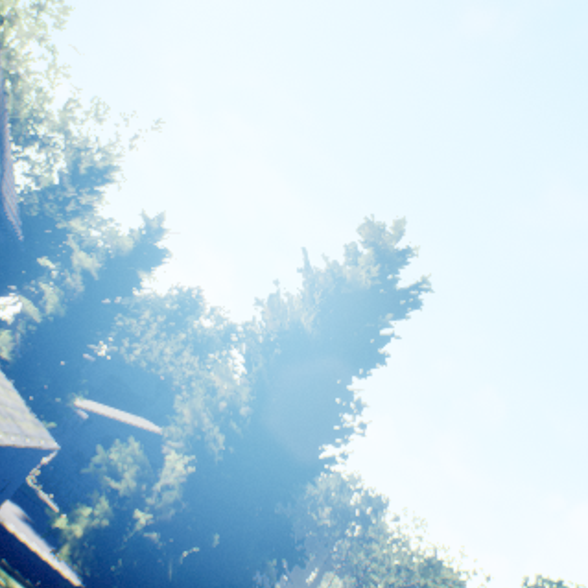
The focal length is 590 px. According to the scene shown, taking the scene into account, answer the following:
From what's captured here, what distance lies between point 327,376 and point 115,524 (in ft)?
23.8

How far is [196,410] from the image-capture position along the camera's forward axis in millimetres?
18231

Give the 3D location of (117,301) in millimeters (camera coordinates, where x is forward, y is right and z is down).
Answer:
(36876, -11031, 288)

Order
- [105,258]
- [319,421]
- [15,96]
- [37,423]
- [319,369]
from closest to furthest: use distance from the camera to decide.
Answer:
1. [37,423]
2. [319,421]
3. [319,369]
4. [15,96]
5. [105,258]

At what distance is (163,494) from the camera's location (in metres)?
17.5

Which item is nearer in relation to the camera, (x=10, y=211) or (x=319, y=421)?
(x=10, y=211)

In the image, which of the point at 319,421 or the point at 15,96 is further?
the point at 15,96

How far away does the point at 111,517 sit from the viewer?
1674 centimetres

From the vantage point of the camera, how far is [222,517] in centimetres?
1732

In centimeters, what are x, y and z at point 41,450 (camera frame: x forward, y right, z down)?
(1379, -577, 351)

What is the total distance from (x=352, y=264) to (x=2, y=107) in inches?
479

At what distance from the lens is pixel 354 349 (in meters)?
19.5

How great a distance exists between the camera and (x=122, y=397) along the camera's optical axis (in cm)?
4768

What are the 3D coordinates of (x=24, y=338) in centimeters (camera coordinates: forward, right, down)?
(3386, -1534, 236)

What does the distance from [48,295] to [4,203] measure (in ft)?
71.3

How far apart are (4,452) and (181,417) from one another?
965 cm

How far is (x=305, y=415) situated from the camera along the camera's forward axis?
18387mm

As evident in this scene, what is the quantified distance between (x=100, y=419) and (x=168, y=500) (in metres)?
21.9

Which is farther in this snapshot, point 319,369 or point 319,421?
point 319,369

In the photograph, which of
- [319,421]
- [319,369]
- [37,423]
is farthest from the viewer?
[319,369]

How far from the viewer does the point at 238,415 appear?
18.6 m

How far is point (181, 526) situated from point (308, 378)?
18.3ft

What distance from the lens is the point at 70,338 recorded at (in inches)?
1288
